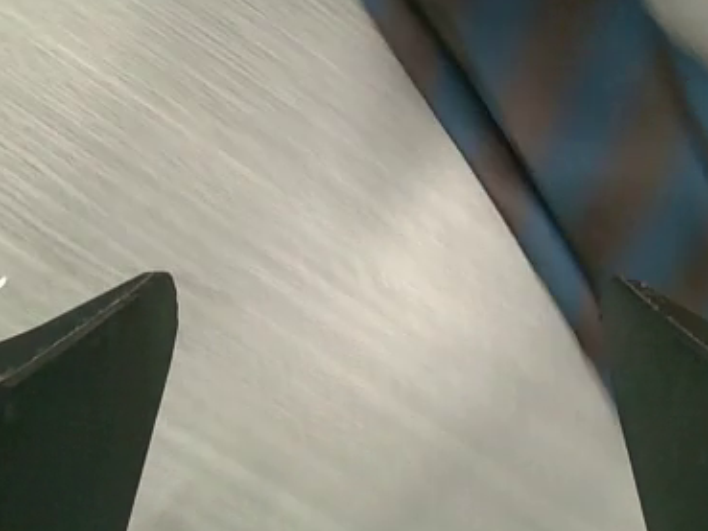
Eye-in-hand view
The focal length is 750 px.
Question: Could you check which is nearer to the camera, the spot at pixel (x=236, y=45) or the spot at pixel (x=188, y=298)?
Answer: The spot at pixel (x=236, y=45) is closest.

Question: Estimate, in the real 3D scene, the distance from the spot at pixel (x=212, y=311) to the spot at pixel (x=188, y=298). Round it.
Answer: Straight line: 1 centimeter.

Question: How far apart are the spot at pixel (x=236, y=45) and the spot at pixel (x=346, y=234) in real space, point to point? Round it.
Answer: I get 8 centimeters.

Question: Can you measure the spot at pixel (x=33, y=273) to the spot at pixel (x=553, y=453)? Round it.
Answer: approx 23 centimeters

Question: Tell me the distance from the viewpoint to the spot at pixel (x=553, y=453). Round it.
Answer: The spot at pixel (x=553, y=453) sits about 32 centimeters away.

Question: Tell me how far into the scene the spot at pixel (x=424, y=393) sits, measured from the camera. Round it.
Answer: About 31 centimeters from the camera.

